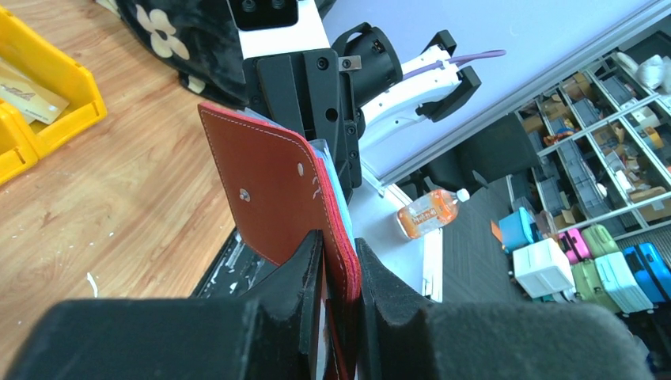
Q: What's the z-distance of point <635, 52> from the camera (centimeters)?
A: 506.6 cm
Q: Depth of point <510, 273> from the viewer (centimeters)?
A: 379.5 cm
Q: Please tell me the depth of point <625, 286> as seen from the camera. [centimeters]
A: 318.3 cm
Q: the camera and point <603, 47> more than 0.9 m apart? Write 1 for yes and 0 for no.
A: 0
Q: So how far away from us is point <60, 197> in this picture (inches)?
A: 17.4 in
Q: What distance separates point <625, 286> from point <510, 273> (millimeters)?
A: 998 mm
